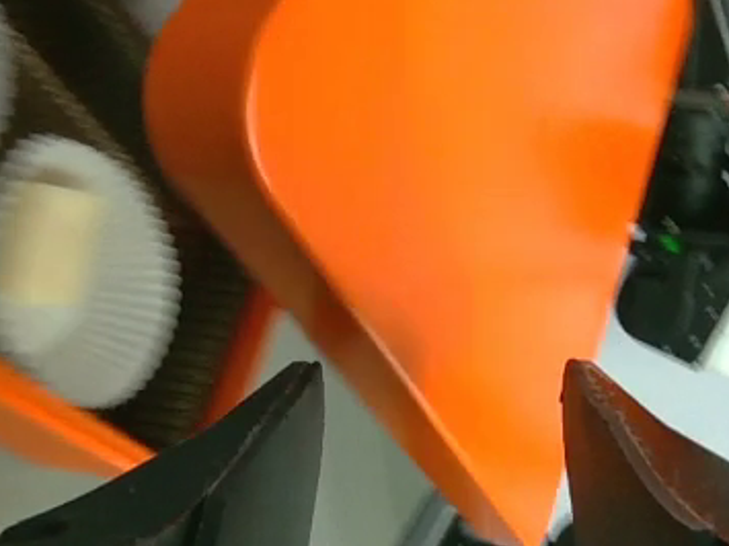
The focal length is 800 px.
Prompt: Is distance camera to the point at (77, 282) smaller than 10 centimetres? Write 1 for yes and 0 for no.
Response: 0

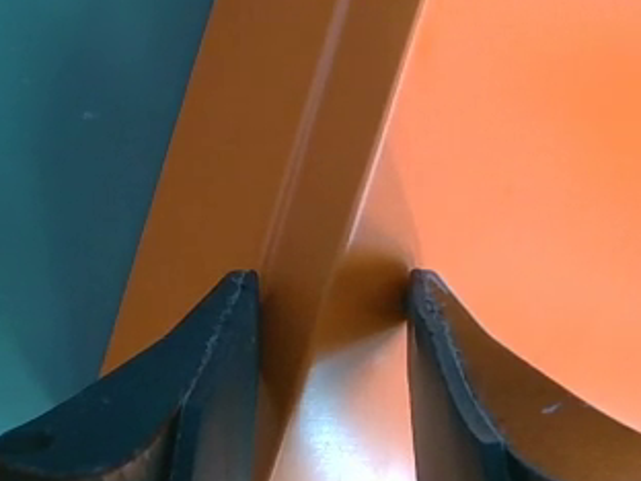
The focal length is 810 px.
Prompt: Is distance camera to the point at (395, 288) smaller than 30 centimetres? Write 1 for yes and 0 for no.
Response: 1

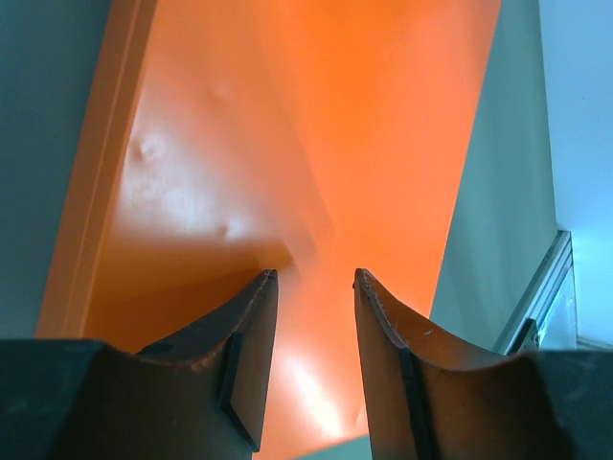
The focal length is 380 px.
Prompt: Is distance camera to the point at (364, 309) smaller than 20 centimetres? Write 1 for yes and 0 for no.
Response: 1

